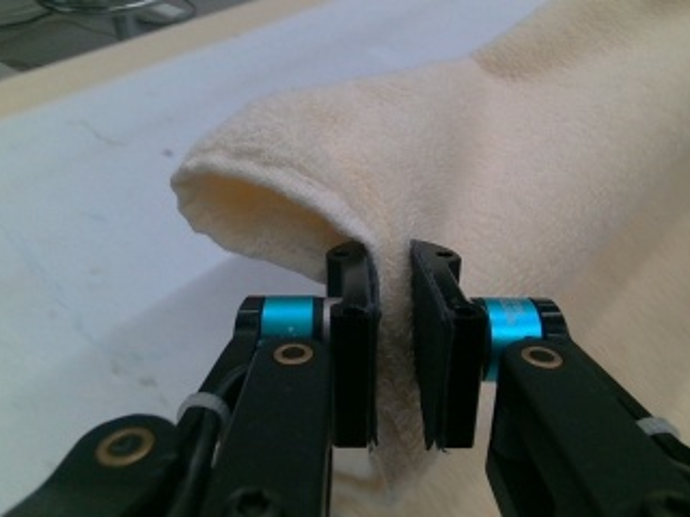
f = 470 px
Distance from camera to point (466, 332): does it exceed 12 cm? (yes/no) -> No
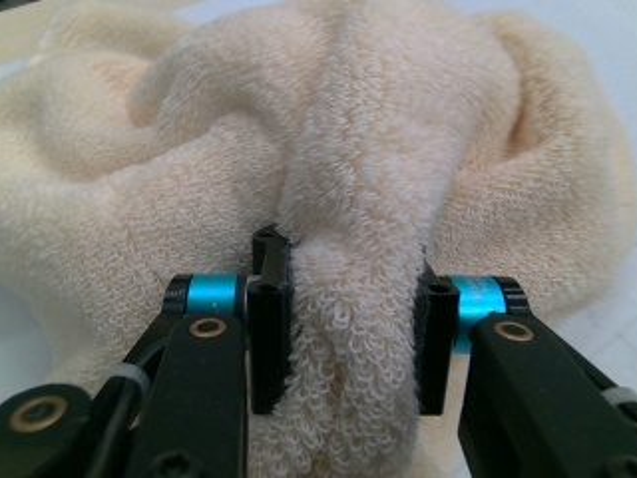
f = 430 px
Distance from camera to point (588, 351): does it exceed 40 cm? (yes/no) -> No
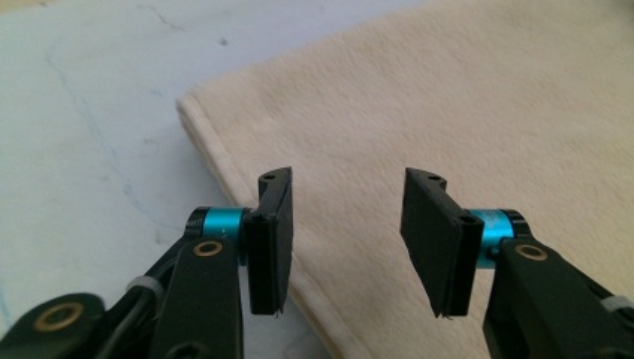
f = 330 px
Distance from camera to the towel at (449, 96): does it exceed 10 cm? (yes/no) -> Yes
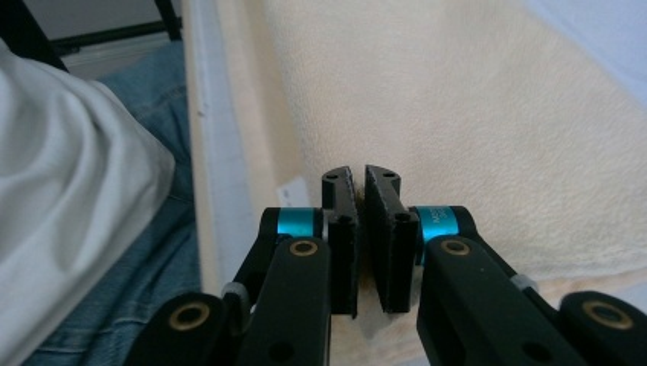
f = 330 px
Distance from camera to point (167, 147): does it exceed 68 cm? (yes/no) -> No
